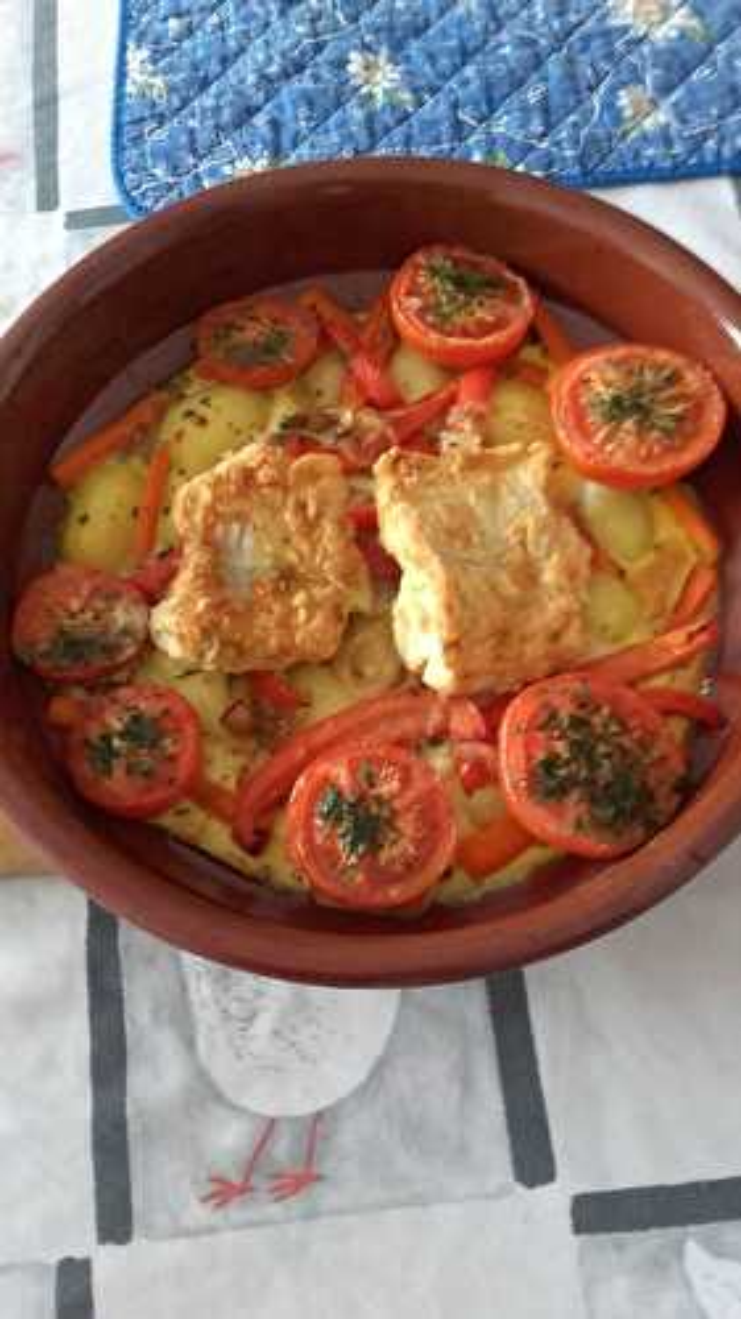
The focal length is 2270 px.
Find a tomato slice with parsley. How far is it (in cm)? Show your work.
Pixel: (589, 766)
Endpoints: (512, 703), (663, 824)
Size in the image = √((663 - 512)² + (824 - 703)²) = 193 px
Real size ≈ 6.9 cm
Distance = focal length × real size / size in the image = 2270 × 6.9 / 193 = 81.2 cm
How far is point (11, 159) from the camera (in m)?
1.041
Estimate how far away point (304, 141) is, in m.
1.029
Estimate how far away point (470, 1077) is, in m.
0.842
